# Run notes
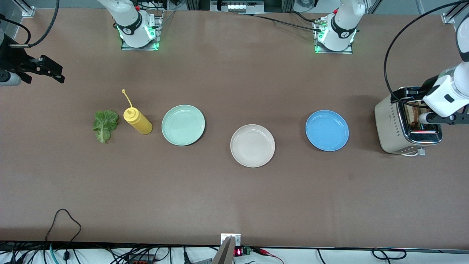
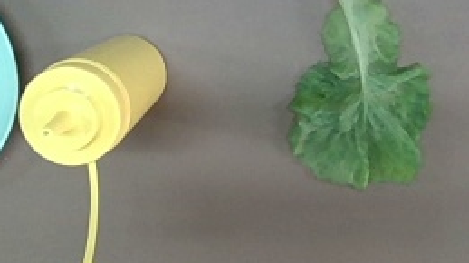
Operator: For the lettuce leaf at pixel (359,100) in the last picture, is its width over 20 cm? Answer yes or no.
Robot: No.
